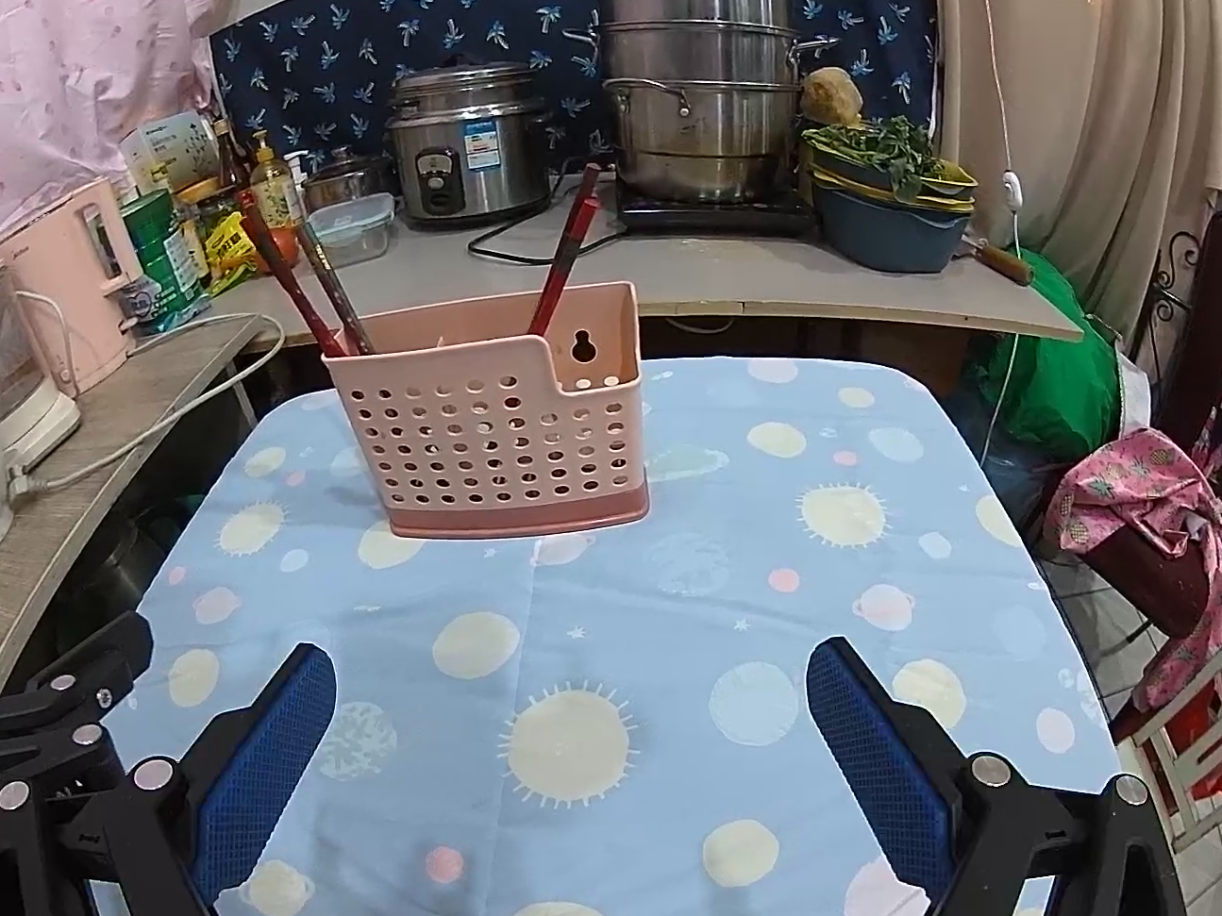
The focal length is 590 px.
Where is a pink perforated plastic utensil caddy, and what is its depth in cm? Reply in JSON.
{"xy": [492, 434], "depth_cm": 34.2}
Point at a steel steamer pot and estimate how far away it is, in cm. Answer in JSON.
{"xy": [696, 55], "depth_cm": 56.6}
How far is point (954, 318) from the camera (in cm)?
55.3
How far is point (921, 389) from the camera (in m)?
0.489
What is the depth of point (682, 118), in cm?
62.5
